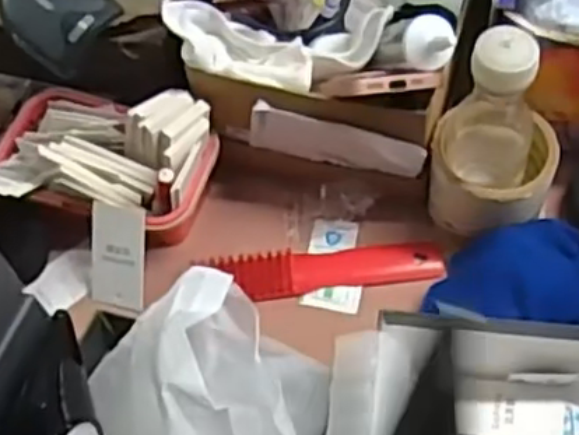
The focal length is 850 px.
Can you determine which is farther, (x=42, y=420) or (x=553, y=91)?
(x=553, y=91)

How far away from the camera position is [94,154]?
640 mm

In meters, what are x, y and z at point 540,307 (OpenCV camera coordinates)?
(0.173, 0.062, 0.580)

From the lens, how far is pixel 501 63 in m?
0.506

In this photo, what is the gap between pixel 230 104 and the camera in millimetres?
655

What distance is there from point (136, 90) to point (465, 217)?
26.0 cm

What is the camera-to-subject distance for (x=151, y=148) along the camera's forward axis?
2.056ft

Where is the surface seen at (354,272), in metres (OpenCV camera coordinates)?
(0.049, 0.041, 0.647)

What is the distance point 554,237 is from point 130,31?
350 mm

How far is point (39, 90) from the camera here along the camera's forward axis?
2.303ft

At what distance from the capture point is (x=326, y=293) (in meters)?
0.640

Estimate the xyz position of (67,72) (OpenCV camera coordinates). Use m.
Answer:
(-0.157, -0.103, 0.616)

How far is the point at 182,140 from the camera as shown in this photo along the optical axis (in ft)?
2.036

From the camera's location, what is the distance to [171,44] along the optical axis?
2.034ft

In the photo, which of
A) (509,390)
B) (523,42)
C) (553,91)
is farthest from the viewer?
(553,91)

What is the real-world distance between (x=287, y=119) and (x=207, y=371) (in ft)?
0.617

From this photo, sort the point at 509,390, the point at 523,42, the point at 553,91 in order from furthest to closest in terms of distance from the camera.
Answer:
the point at 553,91 → the point at 509,390 → the point at 523,42

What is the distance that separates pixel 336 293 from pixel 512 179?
0.155 meters

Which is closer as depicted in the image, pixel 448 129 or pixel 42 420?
pixel 42 420

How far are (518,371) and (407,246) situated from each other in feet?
0.443

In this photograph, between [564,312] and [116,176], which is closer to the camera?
[564,312]

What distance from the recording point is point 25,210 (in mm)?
659

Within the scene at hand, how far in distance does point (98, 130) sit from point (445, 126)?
25.9 centimetres
